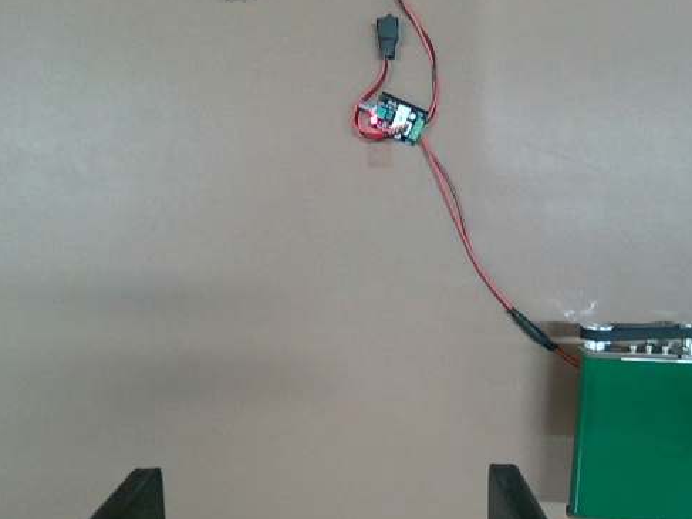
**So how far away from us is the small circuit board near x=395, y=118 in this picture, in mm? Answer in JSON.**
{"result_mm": 527}

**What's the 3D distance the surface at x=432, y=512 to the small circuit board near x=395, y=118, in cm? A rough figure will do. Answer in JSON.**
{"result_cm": 40}

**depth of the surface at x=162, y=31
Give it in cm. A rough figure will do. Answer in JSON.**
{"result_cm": 54}

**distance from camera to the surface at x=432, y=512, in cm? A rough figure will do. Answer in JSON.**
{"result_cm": 56}

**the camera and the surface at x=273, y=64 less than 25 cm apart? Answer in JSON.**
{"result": false}

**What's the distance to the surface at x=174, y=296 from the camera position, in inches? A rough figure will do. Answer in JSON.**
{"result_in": 22}

